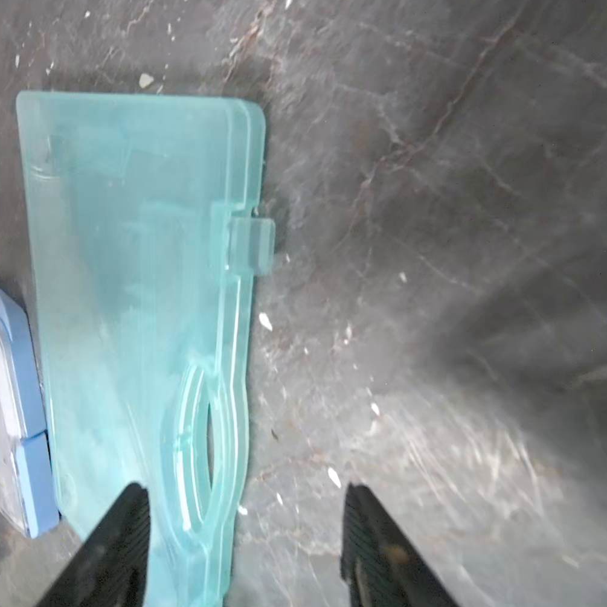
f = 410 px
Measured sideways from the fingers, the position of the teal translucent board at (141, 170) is 5 centimeters to the left.
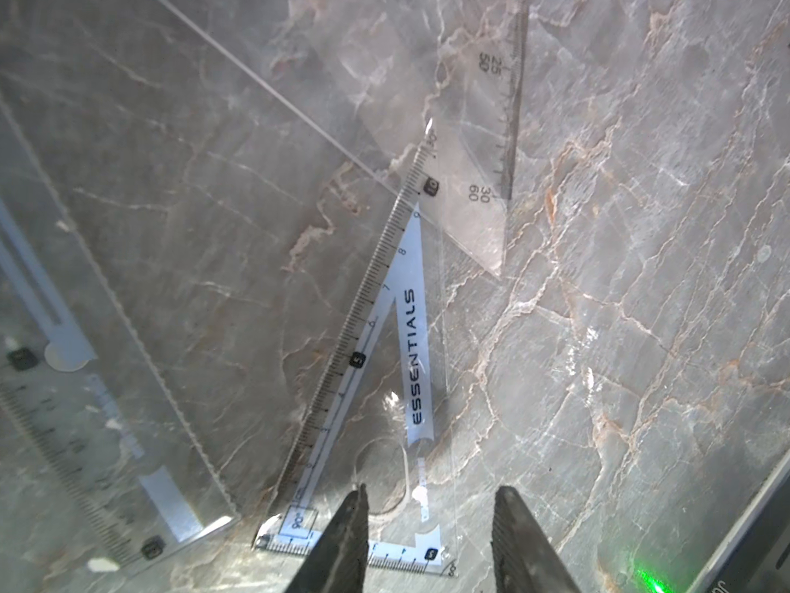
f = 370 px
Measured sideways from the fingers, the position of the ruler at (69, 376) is 8 centimeters to the left.
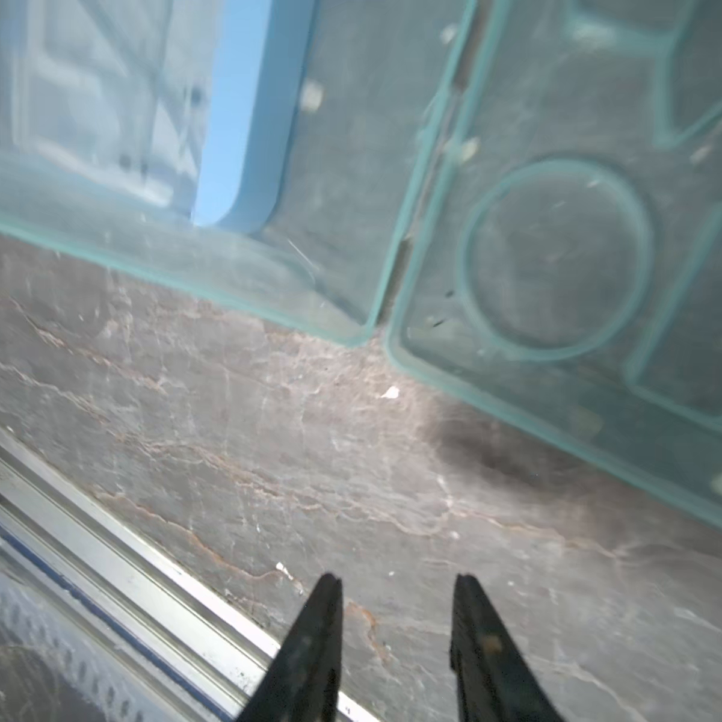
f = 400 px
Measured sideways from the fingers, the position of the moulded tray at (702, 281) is 8 centimeters to the right.
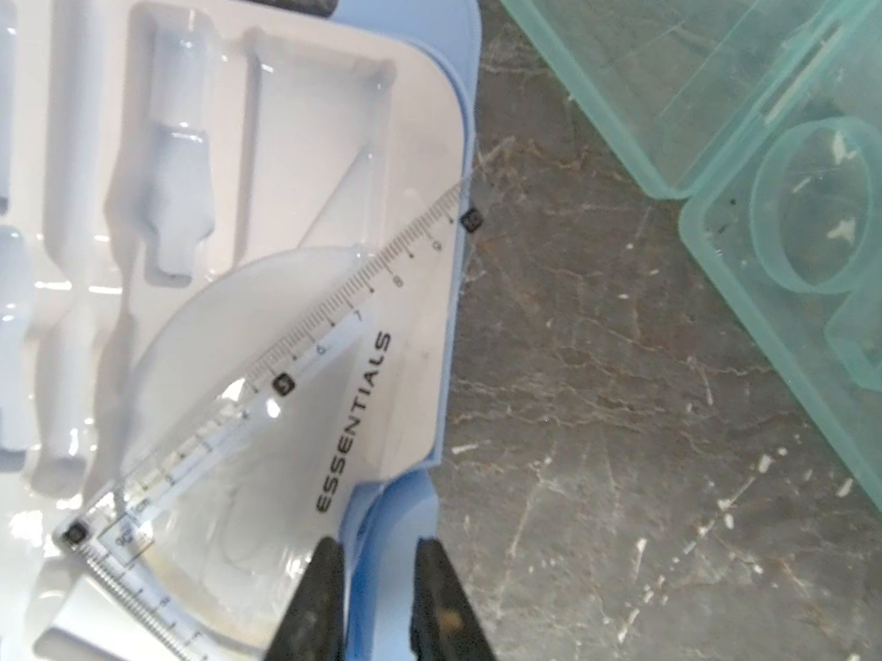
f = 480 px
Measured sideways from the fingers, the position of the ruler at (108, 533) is 5 centimeters to the left.
